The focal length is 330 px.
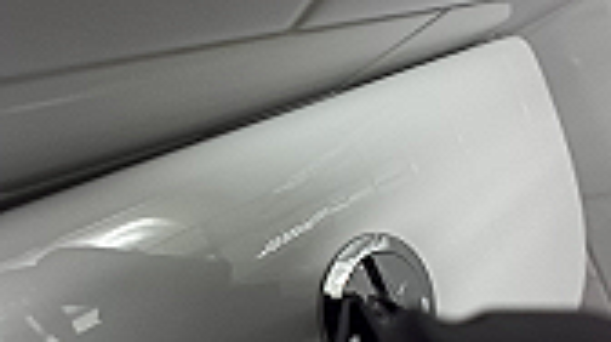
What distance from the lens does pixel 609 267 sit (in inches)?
11.14

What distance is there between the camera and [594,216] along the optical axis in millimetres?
278

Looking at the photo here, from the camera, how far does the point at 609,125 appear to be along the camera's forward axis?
261mm
